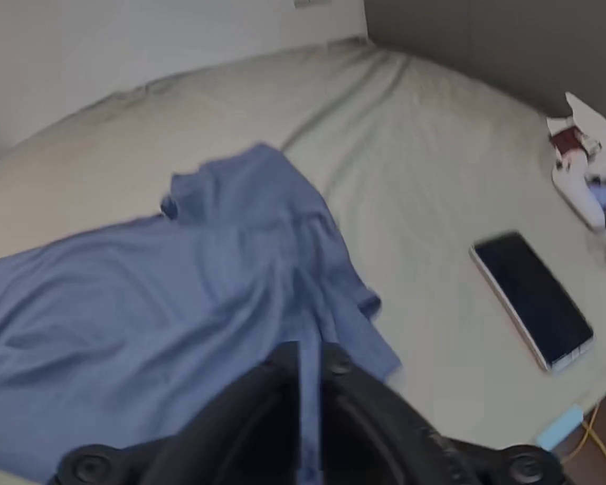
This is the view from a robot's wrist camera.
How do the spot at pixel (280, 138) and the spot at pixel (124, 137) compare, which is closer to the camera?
the spot at pixel (280, 138)
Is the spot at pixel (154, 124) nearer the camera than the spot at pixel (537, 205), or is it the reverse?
the spot at pixel (537, 205)
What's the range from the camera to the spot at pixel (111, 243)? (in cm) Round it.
38 cm
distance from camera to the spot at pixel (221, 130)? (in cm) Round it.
59 cm
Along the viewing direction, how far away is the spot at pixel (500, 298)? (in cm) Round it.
25 cm
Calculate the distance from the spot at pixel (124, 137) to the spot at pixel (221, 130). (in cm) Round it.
33 cm
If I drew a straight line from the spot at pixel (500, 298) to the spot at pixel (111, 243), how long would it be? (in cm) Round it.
49 cm
